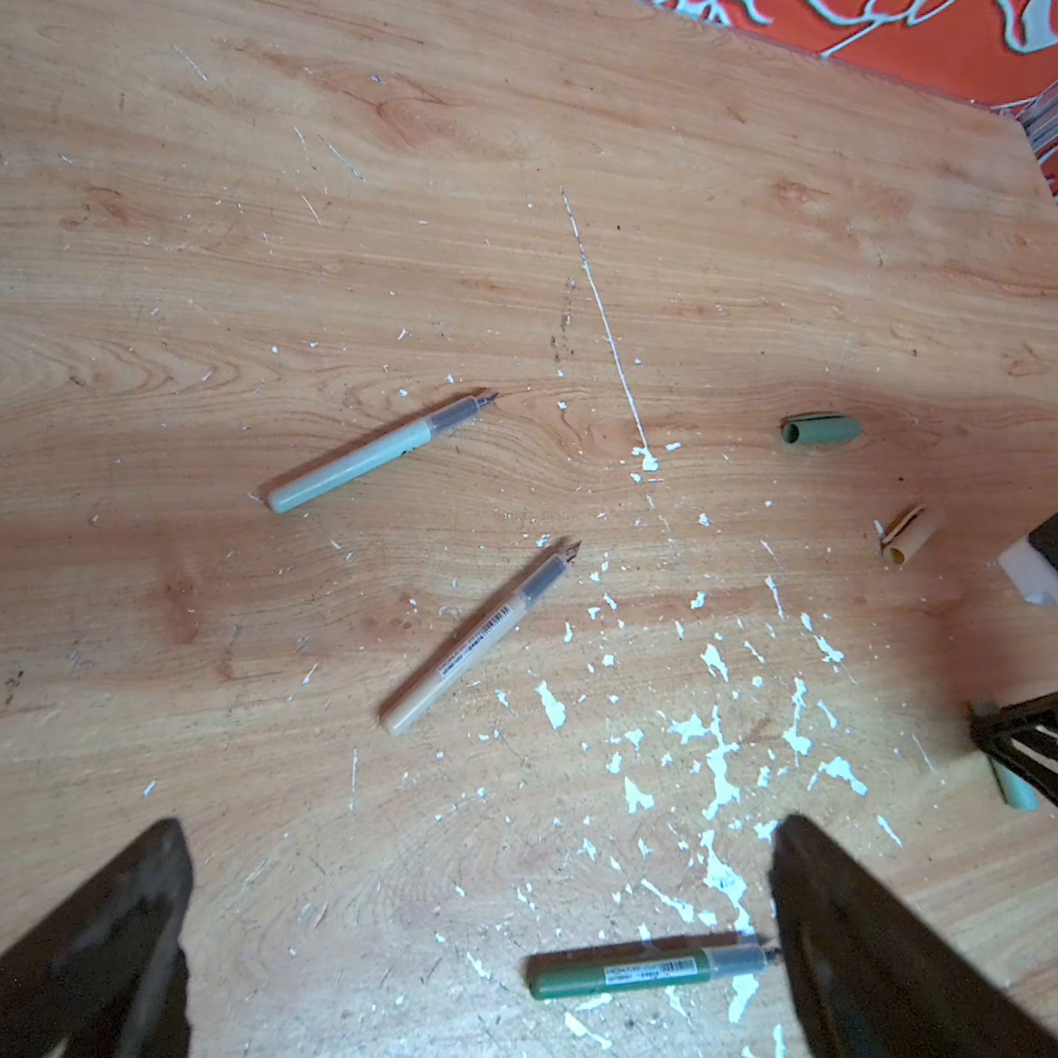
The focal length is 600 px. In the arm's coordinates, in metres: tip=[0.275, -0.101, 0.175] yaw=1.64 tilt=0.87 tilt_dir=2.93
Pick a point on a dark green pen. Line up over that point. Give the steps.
Dark green pen: pixel (654, 967)
Spot straight below the gripper: (347, 787)
Gap right in the picture ~ 0.130 m
Gap up in the picture ~ -0.067 m
Picture right, in the arm's axes = (cos(yaw), sin(yaw)) = (cos(1.64), sin(1.64)) = (-0.069, 0.998)
Picture up, in the arm's axes = (-sin(yaw), cos(yaw)) = (-0.998, -0.069)
Move = gap right * picture right + gap up * picture up = 0.130 * (-0.069, 0.998) + (-0.067) * (-0.998, -0.069) = (0.058, 0.134) m
Target = tip + move = (0.275, -0.101) + (0.058, 0.134) = (0.333, 0.033) m
Length of the move = sqrt(0.058**2 + 0.134**2) = 0.146 m
Lined up before moving (within 0.02 m)? 0.146 >= 0.02, so no
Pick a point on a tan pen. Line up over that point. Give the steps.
Tan pen: pixel (502, 619)
Spot straight below the gripper: (347, 787)
Gap right in the picture ~ 0.064 m
Gap up in the picture ~ 0.065 m
Picture right, in the arm's axes = (cos(yaw), sin(yaw)) = (cos(1.64), sin(1.64)) = (-0.069, 0.998)
Picture up, in the arm's axes = (-sin(yaw), cos(yaw)) = (-0.998, -0.069)
Move = gap right * picture right + gap up * picture up = 0.064 * (-0.069, 0.998) + 0.065 * (-0.998, -0.069) = (-0.069, 0.059) m
Target = tip + move = (0.275, -0.101) + (-0.069, 0.059) = (0.206, -0.042) m
Length of the move = sqrt((-0.069)**2 + 0.059**2) = 0.091 m
Lined up before moving (within 0.02 m)? 0.091 >= 0.02, so no
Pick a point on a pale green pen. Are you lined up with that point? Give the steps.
Pale green pen: pixel (413, 435)
Spot straight below the gripper: (347, 787)
Gap right in the picture ~ 0.020 m
Gap up in the picture ~ 0.146 m
Picture right, in the arm's axes = (cos(yaw), sin(yaw)) = (cos(1.64), sin(1.64)) = (-0.069, 0.998)
Picture up, in the arm's axes = (-sin(yaw), cos(yaw)) = (-0.998, -0.069)
Move = gap right * picture right + gap up * picture up = 0.020 * (-0.069, 0.998) + 0.146 * (-0.998, -0.069) = (-0.147, 0.010) m
Target = tip + move = (0.275, -0.101) + (-0.147, 0.010) = (0.128, -0.091) m
Length of the move = sqrt((-0.147)**2 + 0.010**2) = 0.147 m
Lined up (within 0.02 m)? 0.147 >= 0.02, so no
